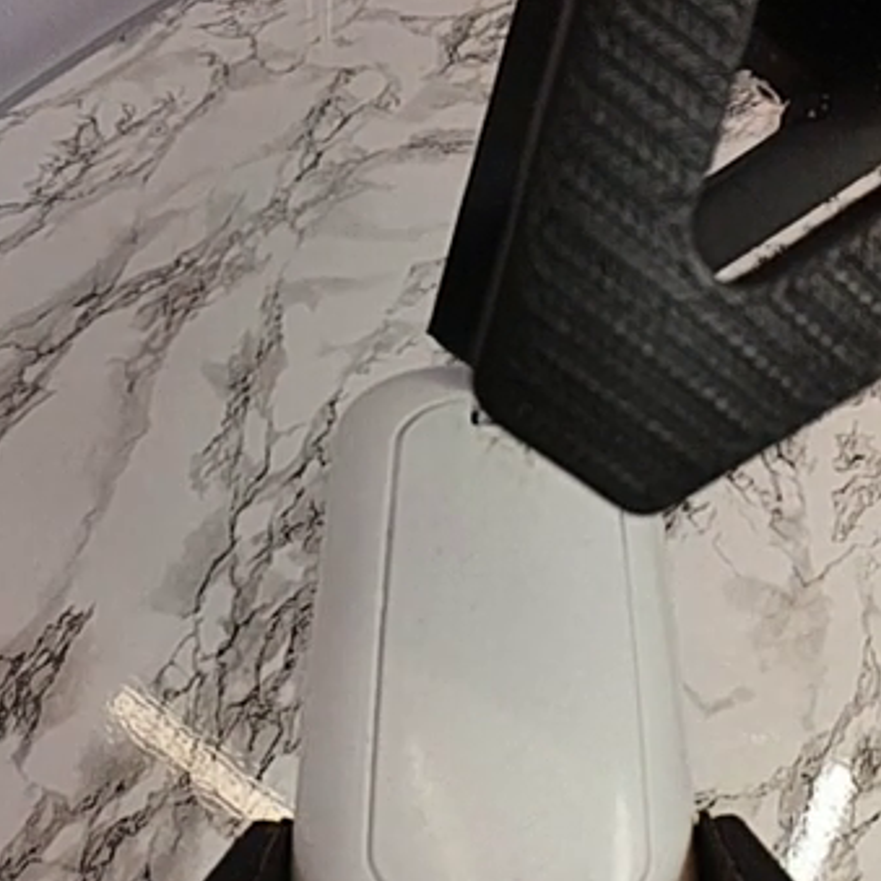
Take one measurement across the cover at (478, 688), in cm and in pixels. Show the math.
Real span ≈ 4.2 cm
Edge pixels: (305, 688), (679, 688)
Span in pixels = 679 − 305 = 374 px
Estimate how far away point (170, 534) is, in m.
0.364
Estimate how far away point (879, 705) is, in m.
0.348
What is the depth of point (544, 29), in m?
0.105
